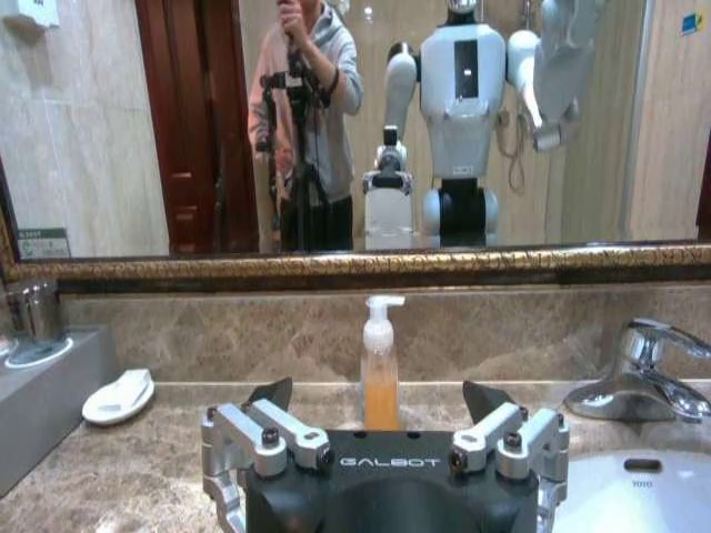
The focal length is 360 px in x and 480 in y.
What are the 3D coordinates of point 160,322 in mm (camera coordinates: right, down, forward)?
(-264, 53, 470)

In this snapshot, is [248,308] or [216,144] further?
[216,144]

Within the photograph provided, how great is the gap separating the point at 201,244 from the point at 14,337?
3.463ft

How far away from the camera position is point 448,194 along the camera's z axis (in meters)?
0.908

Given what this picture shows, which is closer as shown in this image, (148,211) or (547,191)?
(148,211)

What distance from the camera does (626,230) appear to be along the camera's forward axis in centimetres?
156.5

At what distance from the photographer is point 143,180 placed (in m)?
0.831

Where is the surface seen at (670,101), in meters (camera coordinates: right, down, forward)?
(1.180, -0.479, 1.364)

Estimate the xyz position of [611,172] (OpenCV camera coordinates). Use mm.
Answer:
(1175, -339, 1671)

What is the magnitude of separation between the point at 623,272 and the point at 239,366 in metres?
0.479

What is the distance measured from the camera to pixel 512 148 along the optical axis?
6.284 ft

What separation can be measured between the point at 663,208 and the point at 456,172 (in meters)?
1.061

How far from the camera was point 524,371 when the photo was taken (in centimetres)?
44.3

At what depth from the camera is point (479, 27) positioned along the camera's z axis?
0.842 m

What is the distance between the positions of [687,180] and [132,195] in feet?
5.805

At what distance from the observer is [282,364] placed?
466 millimetres

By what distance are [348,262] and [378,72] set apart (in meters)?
1.826

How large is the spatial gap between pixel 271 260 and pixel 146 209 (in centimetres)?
56.7

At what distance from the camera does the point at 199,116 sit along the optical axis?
1342 millimetres

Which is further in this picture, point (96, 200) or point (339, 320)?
point (96, 200)

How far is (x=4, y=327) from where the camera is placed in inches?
16.00

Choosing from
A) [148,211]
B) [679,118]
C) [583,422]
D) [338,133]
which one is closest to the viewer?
[583,422]

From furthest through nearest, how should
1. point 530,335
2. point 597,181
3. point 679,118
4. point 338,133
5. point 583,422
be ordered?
1. point 597,181
2. point 679,118
3. point 338,133
4. point 530,335
5. point 583,422
